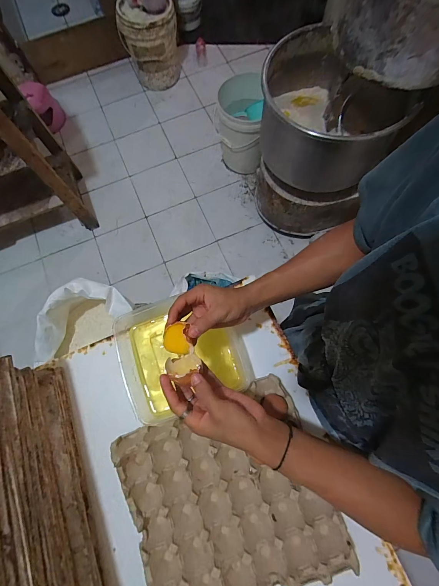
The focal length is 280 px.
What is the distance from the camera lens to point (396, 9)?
2.087ft

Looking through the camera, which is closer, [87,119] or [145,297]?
[145,297]

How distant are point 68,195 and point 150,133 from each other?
0.70 m

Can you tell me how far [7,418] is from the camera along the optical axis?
1.259 feet

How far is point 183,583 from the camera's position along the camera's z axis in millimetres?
416

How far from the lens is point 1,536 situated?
0.32 metres

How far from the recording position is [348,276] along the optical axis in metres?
0.37

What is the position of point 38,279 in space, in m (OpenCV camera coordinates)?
(-0.950, -0.070, 1.484)

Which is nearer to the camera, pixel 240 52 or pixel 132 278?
pixel 132 278

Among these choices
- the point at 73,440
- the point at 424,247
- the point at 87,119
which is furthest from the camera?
the point at 87,119

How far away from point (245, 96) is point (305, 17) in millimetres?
1396

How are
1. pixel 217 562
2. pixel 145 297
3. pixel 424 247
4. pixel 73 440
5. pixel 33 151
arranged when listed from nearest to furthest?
pixel 424 247, pixel 217 562, pixel 73 440, pixel 33 151, pixel 145 297

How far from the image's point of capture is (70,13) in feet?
6.40

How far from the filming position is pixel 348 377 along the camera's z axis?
370mm

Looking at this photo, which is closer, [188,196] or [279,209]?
[279,209]

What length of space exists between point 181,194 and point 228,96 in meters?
0.50

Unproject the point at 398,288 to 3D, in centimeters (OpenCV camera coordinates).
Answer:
(17.3, -0.5, 27.4)

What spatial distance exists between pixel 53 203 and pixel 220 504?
4.720 ft

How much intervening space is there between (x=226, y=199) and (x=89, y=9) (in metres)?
1.67

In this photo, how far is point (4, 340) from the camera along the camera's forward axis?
138.0 cm

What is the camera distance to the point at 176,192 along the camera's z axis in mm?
1517

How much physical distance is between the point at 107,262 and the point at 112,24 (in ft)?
4.55

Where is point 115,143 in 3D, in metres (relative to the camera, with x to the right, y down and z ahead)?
(-0.623, -0.892, 1.687)
